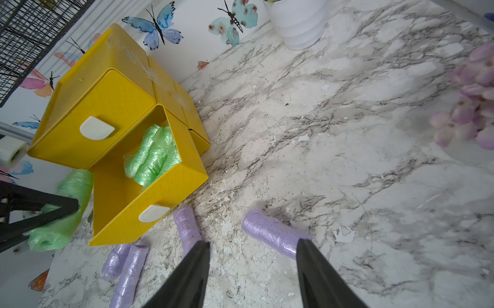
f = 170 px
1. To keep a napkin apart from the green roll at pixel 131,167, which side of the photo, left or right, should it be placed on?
Right
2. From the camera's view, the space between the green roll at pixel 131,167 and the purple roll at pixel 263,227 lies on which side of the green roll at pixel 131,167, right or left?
Right
